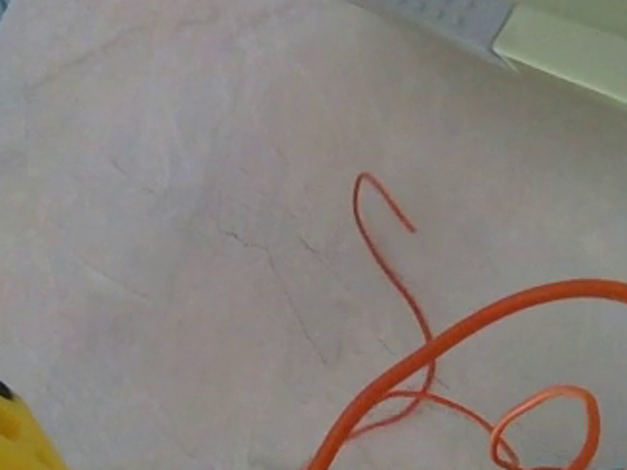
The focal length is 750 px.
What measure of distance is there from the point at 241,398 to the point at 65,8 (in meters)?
0.312

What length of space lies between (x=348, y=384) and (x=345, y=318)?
0.081ft

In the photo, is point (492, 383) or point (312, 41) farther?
point (312, 41)

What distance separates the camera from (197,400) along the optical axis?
1.030 ft

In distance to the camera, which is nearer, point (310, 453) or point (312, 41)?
point (310, 453)

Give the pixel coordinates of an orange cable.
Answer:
[601, 285]

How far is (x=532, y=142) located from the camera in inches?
9.63

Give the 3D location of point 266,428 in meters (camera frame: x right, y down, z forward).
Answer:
(-0.018, 0.075, 0.285)

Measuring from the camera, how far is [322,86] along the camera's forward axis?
0.314 meters

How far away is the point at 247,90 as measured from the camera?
345mm

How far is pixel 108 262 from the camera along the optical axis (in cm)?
38.3

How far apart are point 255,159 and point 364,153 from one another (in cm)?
6.0

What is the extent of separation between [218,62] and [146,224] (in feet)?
0.283

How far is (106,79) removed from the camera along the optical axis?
431 millimetres

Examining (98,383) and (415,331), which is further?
(98,383)

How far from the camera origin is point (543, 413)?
21.8 cm

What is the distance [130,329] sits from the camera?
0.356 meters

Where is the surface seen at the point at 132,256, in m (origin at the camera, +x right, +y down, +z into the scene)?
(-0.090, 0.011, 0.370)
